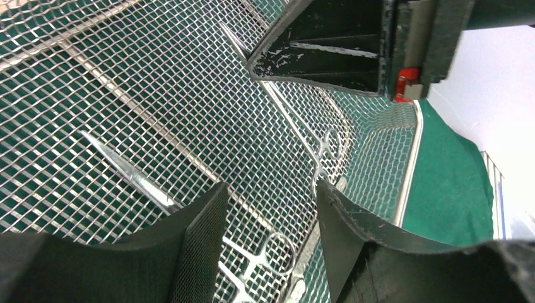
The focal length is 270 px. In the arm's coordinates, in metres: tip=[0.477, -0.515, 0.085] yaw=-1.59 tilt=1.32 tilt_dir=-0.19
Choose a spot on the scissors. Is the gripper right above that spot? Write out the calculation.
Scissors: at (140, 181)
Spot straight below the gripper: (231, 203)
Error right in the image ~ -0.060 m
Error up in the image ~ 0.004 m
Image right, in the arm's axes = (cos(yaw), sin(yaw)) = (cos(-1.59), sin(-1.59)) = (-0.019, -1.000)
Image up, in the arm's axes = (-sin(yaw), cos(yaw)) = (1.000, -0.019)
Move = error right * image right + error up * image up = -0.060 * (-0.019, -1.000) + 0.004 * (1.000, -0.019) = (0.005, 0.060) m
New position = tip + move = (0.477, -0.515) + (0.005, 0.060) = (0.482, -0.455) m
Distance to move = sqrt(0.005**2 + 0.060**2) = 0.060 m
Lined up (within 0.02 m)? 0.060 >= 0.02, so no
